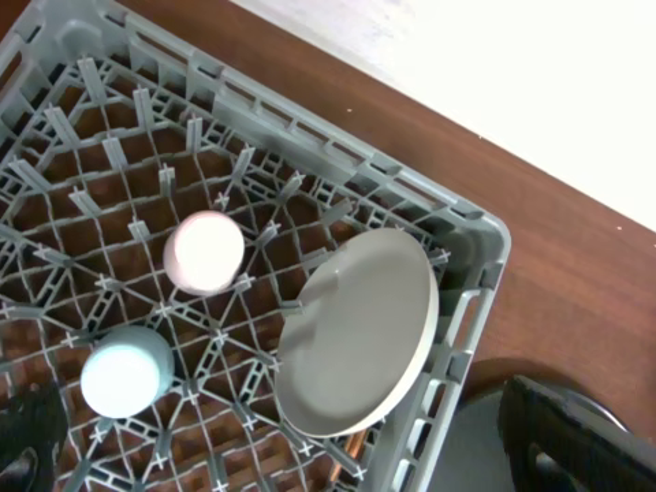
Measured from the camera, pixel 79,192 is 38.6cm away.
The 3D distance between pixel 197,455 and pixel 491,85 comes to 49.1cm.
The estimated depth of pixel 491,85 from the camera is 49.8cm.
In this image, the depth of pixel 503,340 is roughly 55.9cm.
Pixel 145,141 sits 44.7cm from the camera.
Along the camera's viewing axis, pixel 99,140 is 42.5cm out.
